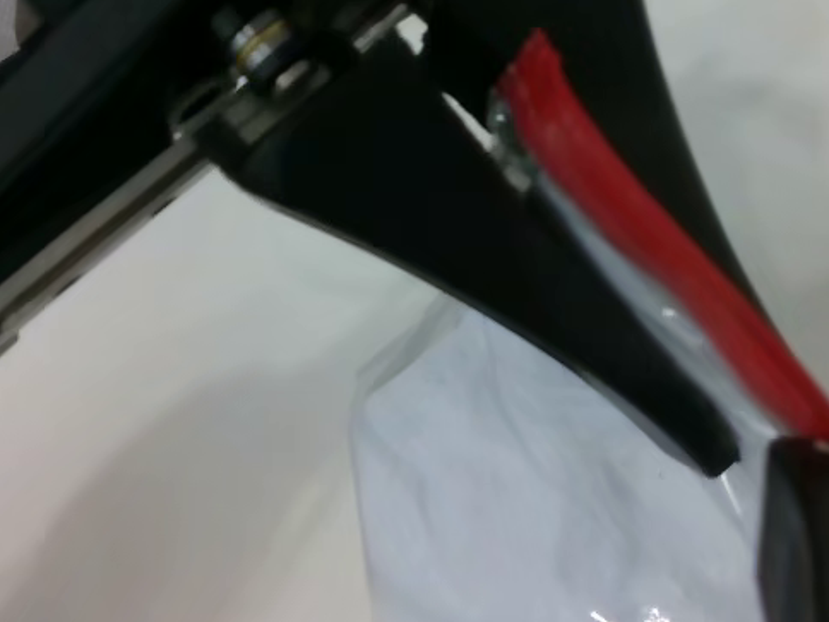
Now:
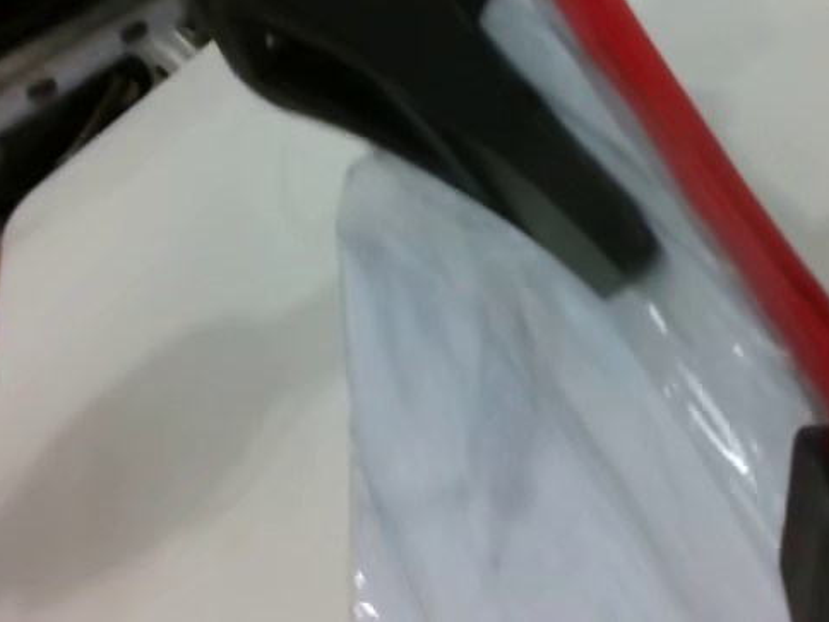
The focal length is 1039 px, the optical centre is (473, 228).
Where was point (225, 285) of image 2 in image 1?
[269, 336]
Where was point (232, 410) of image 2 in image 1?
[293, 483]
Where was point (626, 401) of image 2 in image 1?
hidden
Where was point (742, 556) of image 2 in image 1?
out of view
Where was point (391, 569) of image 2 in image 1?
out of view
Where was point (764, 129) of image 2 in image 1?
out of view
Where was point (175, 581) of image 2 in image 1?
out of view
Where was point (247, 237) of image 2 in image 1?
[289, 280]
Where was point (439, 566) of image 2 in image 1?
out of view
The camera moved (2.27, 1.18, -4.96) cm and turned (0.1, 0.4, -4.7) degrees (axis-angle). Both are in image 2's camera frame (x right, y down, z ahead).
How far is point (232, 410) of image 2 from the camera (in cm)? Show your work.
Match in image 1: (293, 483)
Lens distortion: small
Without the rotation = (293, 483) rotated by (-0.1, -0.4, 4.7) degrees = (265, 469)
Parallax in y = 469 - 410 = 59 px
Pixels from centre = 469 - 228 = 241 px
Depth = (focal length * move down - pixels from centre * move ahead) / parallax = (1039 * 1.18 - 241 * (-4.96)) / 59 = (1226.02 - (-1195.36)) / 59 = 2421.38 / 59 = 41.0 cm
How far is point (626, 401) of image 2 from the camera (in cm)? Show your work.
Match in image 1: hidden, so can't triangulate
Depth by eye ≈ 26.9 cm
